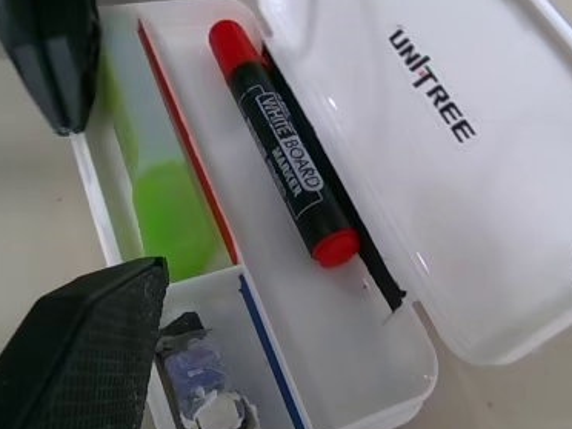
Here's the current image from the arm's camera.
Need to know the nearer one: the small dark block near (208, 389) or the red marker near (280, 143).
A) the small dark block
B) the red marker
A) the small dark block
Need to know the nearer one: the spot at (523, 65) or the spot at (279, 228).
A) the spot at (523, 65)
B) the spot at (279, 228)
A) the spot at (523, 65)
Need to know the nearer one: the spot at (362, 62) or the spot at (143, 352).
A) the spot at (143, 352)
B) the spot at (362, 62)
A) the spot at (143, 352)
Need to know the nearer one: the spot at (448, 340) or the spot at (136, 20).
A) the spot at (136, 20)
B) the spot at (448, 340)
B) the spot at (448, 340)
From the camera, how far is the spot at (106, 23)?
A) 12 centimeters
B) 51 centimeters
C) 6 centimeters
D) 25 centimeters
D) 25 centimeters
